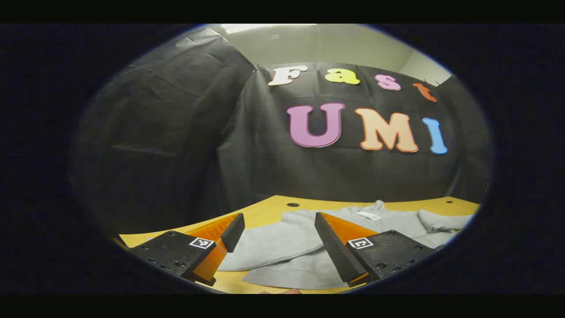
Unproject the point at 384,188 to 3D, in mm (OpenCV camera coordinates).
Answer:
(498, 145, 557)

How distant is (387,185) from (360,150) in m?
0.251

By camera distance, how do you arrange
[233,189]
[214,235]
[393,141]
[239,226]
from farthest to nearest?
[233,189] → [393,141] → [239,226] → [214,235]

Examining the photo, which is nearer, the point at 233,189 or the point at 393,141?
the point at 393,141

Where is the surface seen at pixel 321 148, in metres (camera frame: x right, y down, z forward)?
(0.178, -0.079, 0.646)

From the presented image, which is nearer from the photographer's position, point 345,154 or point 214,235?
point 214,235

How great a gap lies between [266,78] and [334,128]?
0.563 meters

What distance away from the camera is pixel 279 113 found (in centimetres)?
70.8

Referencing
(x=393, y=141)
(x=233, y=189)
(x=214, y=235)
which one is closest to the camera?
(x=214, y=235)

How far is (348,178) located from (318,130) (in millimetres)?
300

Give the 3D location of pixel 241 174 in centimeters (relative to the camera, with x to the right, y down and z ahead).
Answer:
(-23.7, 7.5, 76.3)

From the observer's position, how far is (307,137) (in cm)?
66.6

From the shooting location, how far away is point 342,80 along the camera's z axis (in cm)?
63.3

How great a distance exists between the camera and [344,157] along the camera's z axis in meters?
0.609

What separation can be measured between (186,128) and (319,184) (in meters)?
0.694

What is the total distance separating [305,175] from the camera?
672 mm

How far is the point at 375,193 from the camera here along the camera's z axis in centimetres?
57.1

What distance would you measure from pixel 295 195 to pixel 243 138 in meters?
0.458

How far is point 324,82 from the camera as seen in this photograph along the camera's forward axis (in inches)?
26.04

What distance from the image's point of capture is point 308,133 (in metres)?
0.666

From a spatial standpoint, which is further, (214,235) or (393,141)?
(393,141)

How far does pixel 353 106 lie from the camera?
0.605 metres

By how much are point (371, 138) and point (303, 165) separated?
369 mm
